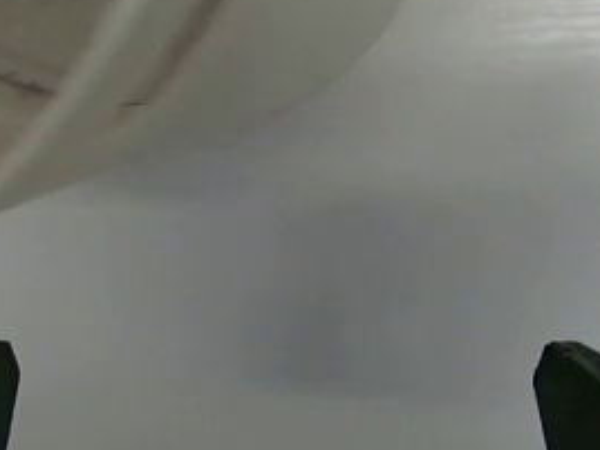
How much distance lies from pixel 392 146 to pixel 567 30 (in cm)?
7.7

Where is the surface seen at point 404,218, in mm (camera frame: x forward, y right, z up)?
(350, 41, 3)

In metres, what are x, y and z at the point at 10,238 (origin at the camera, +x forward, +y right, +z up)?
(0.402, -0.133, -0.006)

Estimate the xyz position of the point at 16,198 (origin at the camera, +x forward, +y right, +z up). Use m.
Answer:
(0.130, -0.042, 0.004)

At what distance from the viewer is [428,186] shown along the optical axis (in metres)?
0.345

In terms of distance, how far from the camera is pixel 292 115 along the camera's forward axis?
1.164 ft

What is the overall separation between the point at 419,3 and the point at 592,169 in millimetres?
89

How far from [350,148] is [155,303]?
112mm

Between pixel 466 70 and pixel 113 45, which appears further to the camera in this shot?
pixel 466 70

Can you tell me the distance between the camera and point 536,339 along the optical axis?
13.51 inches

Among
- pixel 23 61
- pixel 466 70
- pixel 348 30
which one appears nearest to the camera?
pixel 23 61

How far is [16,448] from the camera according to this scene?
0.422 meters

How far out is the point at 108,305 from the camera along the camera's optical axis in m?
0.394

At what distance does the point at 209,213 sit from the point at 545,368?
240 mm

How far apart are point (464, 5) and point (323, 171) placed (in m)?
0.084

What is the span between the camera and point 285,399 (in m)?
0.377

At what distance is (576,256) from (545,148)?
42 mm

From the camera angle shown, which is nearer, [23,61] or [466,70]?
[23,61]

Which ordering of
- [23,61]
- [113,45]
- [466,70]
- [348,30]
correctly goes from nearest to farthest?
[113,45]
[23,61]
[348,30]
[466,70]

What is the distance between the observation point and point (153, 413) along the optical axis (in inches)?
15.63

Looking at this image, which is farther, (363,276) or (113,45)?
(363,276)

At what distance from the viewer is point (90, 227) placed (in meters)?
0.390

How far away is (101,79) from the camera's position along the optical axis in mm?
117
